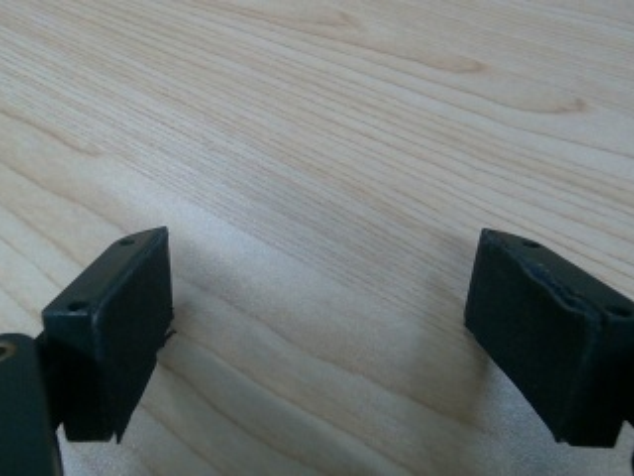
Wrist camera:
Input: In three-dimensional space, how far apart are the spot at (x=199, y=207) and the spot at (x=171, y=78), in millimeters? Answer in JSON.
Output: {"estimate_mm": 53}
Input: What's the depth of the spot at (x=199, y=207) in this frame, in millimeters? Answer in JSON.
Output: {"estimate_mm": 118}
Input: The spot at (x=20, y=100) — depth, in millimeters? Answer in JSON.
Output: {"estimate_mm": 133}
Input: What's the depth of the spot at (x=66, y=322) in this frame, in millimeters? Answer in JSON.
Output: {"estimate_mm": 58}
Input: does the spot at (x=514, y=177) sit further than 240 millimeters away from the lens
Answer in JSON.
Output: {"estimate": false}
Input: How far is the spot at (x=171, y=78) from where the picture was taken, in millimeters? Answer in JSON.
Output: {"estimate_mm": 141}
Input: Tell me the distance from the viewpoint to the spot at (x=565, y=238). [millimeters] Answer in JSON.
Output: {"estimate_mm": 121}
Input: 60 millimeters: is the spot at (x=480, y=340) farther than that from the camera? Answer in JSON.
Output: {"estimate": true}
